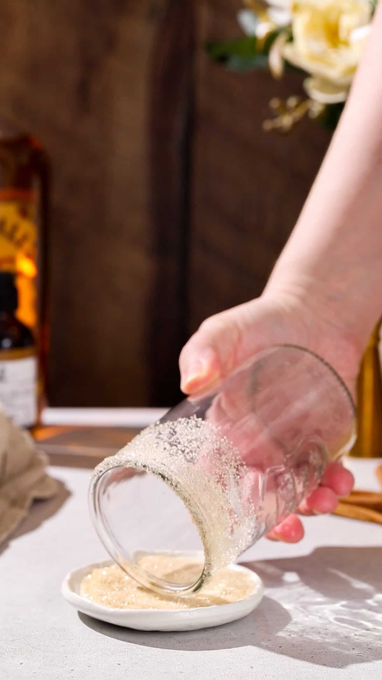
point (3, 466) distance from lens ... 73 centimeters
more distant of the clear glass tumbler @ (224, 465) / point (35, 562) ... Point (35, 562)
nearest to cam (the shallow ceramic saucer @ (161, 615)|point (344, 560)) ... The shallow ceramic saucer @ (161, 615)
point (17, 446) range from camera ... 75 centimeters
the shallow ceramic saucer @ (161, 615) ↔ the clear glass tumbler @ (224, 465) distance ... 7 centimeters
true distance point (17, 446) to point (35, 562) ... 14 centimeters
